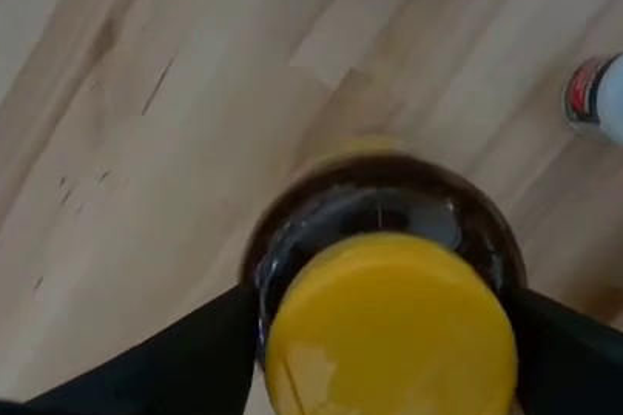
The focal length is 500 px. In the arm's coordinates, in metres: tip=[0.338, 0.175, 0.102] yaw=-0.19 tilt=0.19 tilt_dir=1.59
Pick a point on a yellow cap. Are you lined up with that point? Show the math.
Yellow cap: pixel (392, 354)
Going straight down, the gripper lands at: (388, 312)
Offset right in the picture ≈ -0.001 m
Offset up in the picture ≈ 0.003 m
Picture right, in the arm's axes = (cos(yaw), sin(yaw)) = (cos(-0.19), sin(-0.19)) = (0.982, -0.189)
Picture up, in the arm's axes = (-sin(yaw), cos(yaw)) = (0.189, 0.982)
Move = offset right · picture right + offset up · picture up = -0.001 · (0.982, -0.189) + 0.003 · (0.189, 0.982) = (0.000, 0.003) m
New position = tip + move = (0.338, 0.175) + (0.000, 0.003) = (0.338, 0.178) m
Distance to move = √(0.000² + 0.003²) = 0.003 m
Lined up (within 0.02 m)? 0.003 < 0.02, so yes
